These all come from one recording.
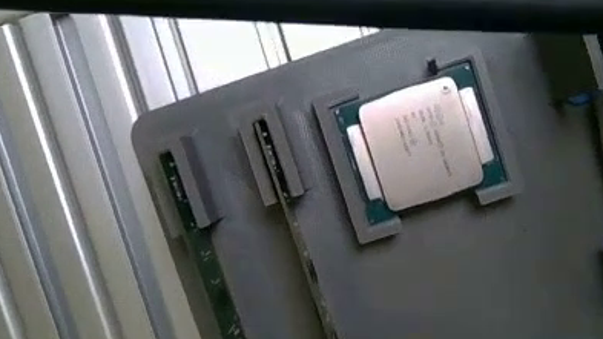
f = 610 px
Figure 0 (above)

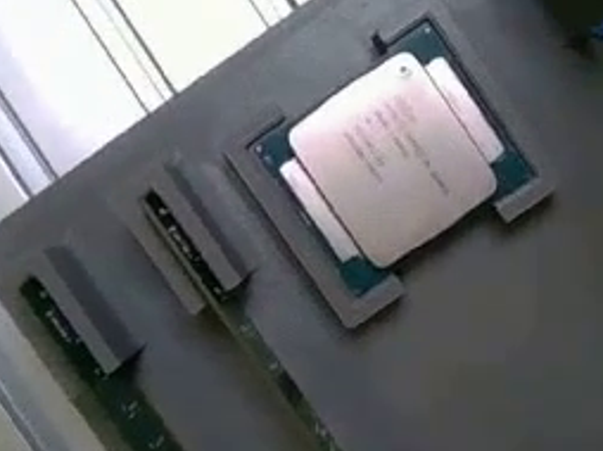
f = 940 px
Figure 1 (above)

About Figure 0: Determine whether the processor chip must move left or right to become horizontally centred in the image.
Left
